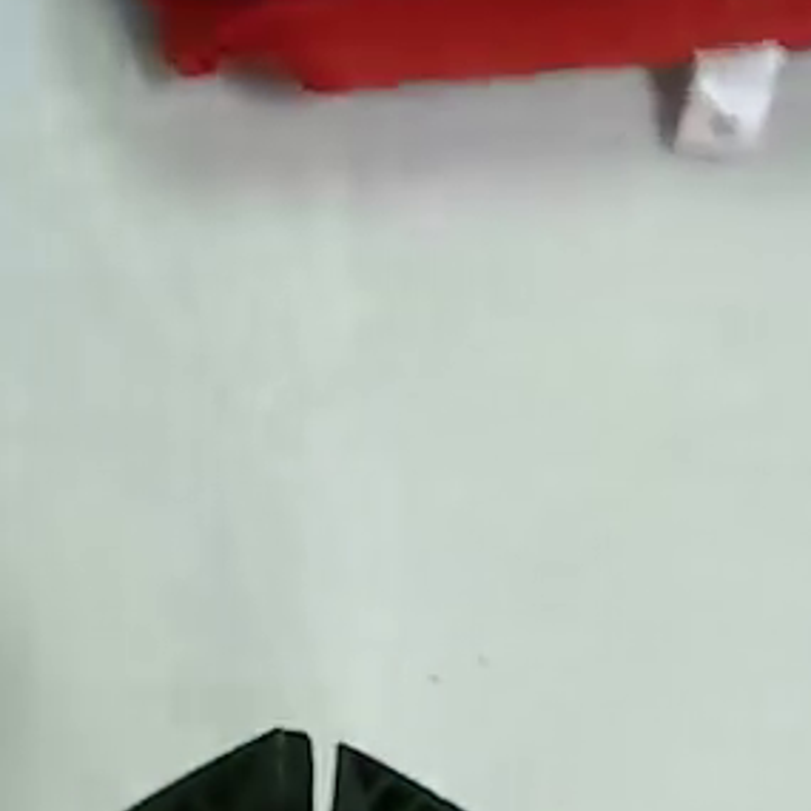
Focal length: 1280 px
Edge to edge, the white tag seen at (729,101) spans 1.3 centimetres.
